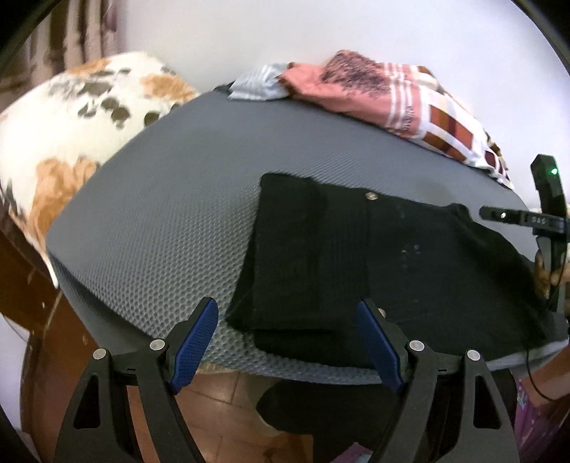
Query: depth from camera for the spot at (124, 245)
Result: 187 mm
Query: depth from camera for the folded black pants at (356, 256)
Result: 171 mm
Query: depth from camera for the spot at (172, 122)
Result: 361 mm
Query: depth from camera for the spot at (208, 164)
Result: 278 mm
